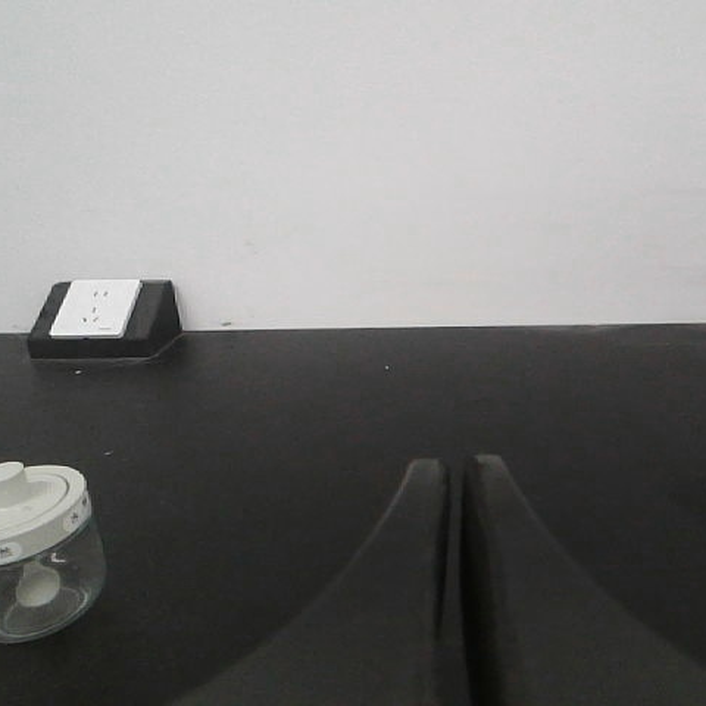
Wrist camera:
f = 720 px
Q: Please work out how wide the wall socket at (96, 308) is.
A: 8.9 cm
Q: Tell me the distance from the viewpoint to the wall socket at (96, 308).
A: 86.8 cm
